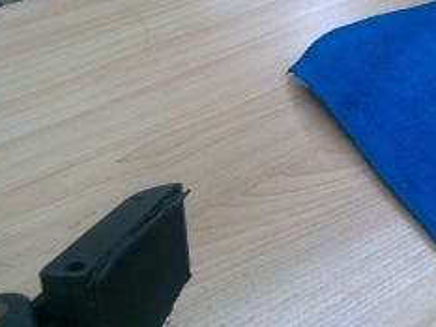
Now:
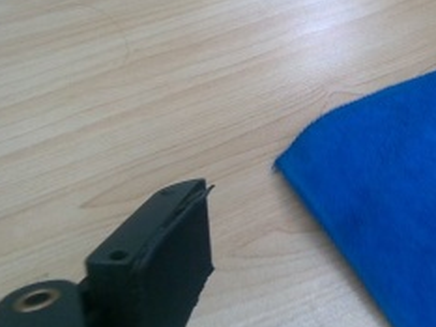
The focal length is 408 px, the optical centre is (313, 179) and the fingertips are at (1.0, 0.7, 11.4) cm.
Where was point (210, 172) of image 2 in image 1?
[222, 131]
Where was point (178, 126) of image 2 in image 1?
[195, 95]
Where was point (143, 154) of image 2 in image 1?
[166, 118]
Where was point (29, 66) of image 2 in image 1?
[65, 53]
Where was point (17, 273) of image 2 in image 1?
[73, 212]
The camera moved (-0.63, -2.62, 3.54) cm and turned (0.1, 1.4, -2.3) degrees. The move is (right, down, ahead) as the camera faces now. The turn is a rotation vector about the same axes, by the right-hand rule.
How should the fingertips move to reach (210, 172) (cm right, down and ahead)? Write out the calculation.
Match in image 1: (222, 131)
Lens distortion: small
Corrected for the turn = (222, 131) rotated by (-0.1, -1.4, 2.3) degrees = (214, 128)
Disparity in y = 128 − 172 = -44 px
Pixels from centre = 128 − 179 = -51 px
Depth = (focal length × move down − pixels from centre × move ahead) ÷ disparity = (408 × (-2.62) − (-51) × 3.54) ÷ (-44) = (-1068.96 − (-180.54)) ÷ (-44) = -888.42 ÷ (-44) = 20.2 cm
Right of the camera = (x − centre x) × depth ÷ focal length = (210 − 313) × 20.2 ÷ 408 = -5.1 cm
Down from the camera = (y − centre y) × depth ÷ focal length = (172 − 179) × 20.2 ÷ 408 = -0.3 cm
Offset = (right, down, depth) − fingertips = (-5.1, -0.3, 20.2) − (1.0, 0.7, 11.4) = (-6.1, -1.0, 8.8) cm
Would closing now pinch that exact spot? no
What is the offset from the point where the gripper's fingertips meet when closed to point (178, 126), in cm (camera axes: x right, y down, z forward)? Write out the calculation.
Match in image 1: (195, 95)
Lens distortion: small
Corrected for the turn = (195, 95) rotated by (-0.1, -1.4, 2.3) degrees = (188, 90)
Disparity in y = 90 − 126 = -36 px
Pixels from centre = 90 − 179 = -89 px
Depth = (focal length × move down − pixels from centre × move ahead) ÷ disparity = (408 × (-2.62) − (-89) × 3.54) ÷ (-36) = (-1068.96 − (-315.06)) ÷ (-36) = -753.9 ÷ (-36) = 20.9 cm
Right of the camera = (x − centre x) × depth ÷ focal length = (178 − 313) × 20.9 ÷ 408 = -6.9 cm
Down from the camera = (y − centre y) × depth ÷ focal length = (126 − 179) × 20.9 ÷ 408 = -2.7 cm
Offset = (right, down, depth) − fingertips = (-6.9, -2.7, 20.9) − (1.0, 0.7, 11.4) = (-7.9, -3.4, 9.5) cm
Would closing now pinch that exact spot? no
